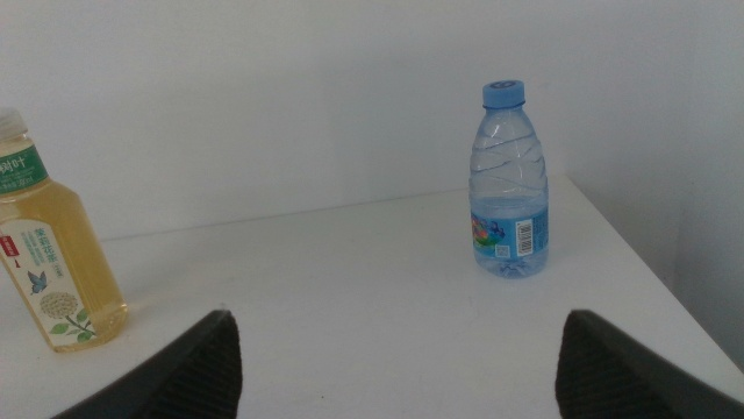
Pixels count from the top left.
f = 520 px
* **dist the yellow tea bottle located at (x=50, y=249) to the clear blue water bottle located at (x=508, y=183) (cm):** 36.6
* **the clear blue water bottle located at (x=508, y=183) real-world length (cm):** 16.3
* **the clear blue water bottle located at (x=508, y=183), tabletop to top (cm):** 16.7
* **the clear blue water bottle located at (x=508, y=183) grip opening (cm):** 5.9
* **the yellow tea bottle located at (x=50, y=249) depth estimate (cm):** 42.0
